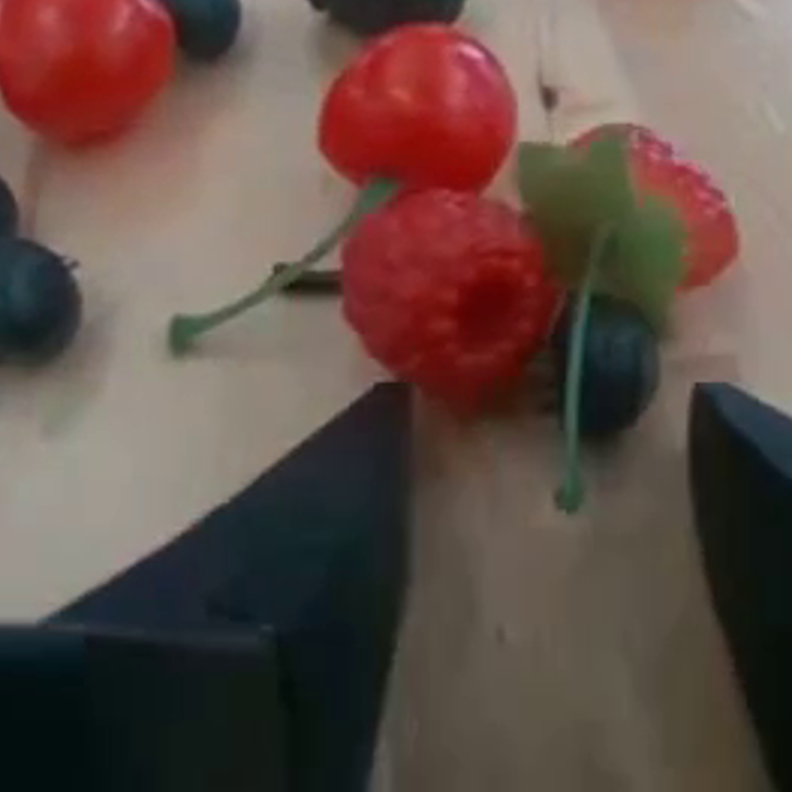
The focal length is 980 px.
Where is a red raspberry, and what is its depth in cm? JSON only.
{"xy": [450, 290], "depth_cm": 10.4}
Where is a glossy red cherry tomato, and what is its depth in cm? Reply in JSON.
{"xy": [420, 106], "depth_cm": 12.1}
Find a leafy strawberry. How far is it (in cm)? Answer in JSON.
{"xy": [661, 212], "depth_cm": 10.8}
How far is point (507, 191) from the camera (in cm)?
13.2
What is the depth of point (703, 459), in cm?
10.0
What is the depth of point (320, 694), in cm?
6.5
